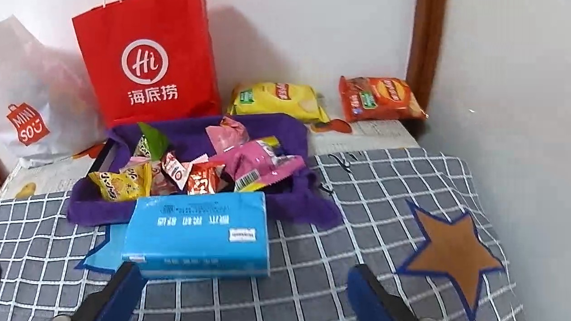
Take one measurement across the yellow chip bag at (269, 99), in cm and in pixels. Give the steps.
Physical span ~ 16.9 cm
Endpoints: (232, 95), (319, 105)
Apparent span = sqrt((319 - 232)**2 + (105 - 95)**2) = 88 px
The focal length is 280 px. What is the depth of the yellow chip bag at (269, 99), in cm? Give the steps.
Distance = focal length * physical span / apparent span = 280 * 16.9 / 88 = 53.8 cm
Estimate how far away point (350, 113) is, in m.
0.51
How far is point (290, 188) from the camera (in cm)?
35.9
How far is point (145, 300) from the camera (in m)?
0.28
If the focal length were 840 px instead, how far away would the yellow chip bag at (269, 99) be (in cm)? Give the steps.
Distance = focal length * physical span / apparent span = 840 * 16.9 / 88 = 161.3 cm
